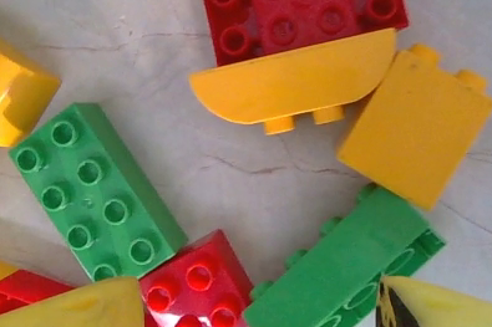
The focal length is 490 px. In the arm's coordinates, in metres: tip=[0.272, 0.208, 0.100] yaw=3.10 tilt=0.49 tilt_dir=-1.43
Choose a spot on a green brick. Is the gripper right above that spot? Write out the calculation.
Green brick: at (344, 272)
Going straight down, the gripper lands at: (280, 218)
Gap right in the image: about 0.020 m
Gap up in the image: about -0.011 m
Image right, in the arm's axes = (cos(yaw), sin(yaw)) = (cos(3.10), sin(3.10)) = (-0.999, 0.042)
Image up, in the arm's axes = (-sin(yaw), cos(yaw)) = (-0.042, -0.999)
Move = gap right * image right + gap up * image up = 0.020 * (-0.999, 0.042) + (-0.011) * (-0.042, -0.999) = (-0.020, 0.012) m
Goal = tip + move = (0.272, 0.208) + (-0.020, 0.012) = (0.252, 0.220) m
Length of the move = sqrt((-0.020)^2 + 0.012^2) = 0.023 m
Lined up (within 0.02 m)? 0.023 >= 0.02, so no
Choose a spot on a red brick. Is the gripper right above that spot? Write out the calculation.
Red brick: at (221, 317)
Going straight down, the gripper lands at: (280, 218)
Gap right in the image: about -0.020 m
Gap up in the image: about -0.031 m
Image right, in the arm's axes = (cos(yaw), sin(yaw)) = (cos(3.10), sin(3.10)) = (-0.999, 0.042)
Image up, in the arm's axes = (-sin(yaw), cos(yaw)) = (-0.042, -0.999)
Move = gap right * image right + gap up * image up = -0.020 * (-0.999, 0.042) + (-0.031) * (-0.042, -0.999) = (0.021, 0.030) m
Goal = tip + move = (0.272, 0.208) + (0.021, 0.030) = (0.293, 0.238) m
Length of the move = sqrt(0.021^2 + 0.030^2) = 0.037 m
Lined up (within 0.02 m)? 0.037 >= 0.02, so no
